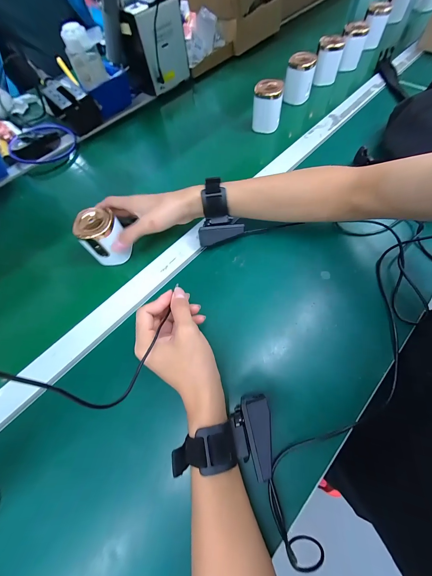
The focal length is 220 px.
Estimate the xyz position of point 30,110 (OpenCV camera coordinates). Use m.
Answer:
(-0.506, -0.486, 0.630)

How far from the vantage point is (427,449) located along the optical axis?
232 mm

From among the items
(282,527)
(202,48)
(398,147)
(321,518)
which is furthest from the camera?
(202,48)

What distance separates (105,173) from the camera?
0.61 m

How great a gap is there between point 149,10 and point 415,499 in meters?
0.88

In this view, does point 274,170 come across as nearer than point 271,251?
No

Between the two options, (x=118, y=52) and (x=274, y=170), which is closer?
(x=274, y=170)

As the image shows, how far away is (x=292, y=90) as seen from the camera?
0.50 metres

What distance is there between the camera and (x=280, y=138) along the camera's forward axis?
0.58 meters

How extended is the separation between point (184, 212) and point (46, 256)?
530mm

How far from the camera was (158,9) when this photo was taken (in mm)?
481

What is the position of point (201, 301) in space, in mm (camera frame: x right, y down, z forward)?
(-22, 22, 364)

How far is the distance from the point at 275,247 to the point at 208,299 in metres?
0.14

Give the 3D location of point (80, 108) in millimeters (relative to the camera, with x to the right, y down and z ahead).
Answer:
(-310, -414, 526)

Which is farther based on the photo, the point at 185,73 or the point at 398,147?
the point at 185,73

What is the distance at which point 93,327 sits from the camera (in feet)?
1.05

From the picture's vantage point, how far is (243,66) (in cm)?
65.1

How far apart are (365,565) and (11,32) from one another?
1451mm

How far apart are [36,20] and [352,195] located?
1.08 meters

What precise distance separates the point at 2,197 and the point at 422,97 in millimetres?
853

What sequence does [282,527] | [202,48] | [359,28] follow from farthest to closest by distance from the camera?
[202,48], [359,28], [282,527]

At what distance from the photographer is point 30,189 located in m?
0.55

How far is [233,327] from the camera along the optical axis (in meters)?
0.36
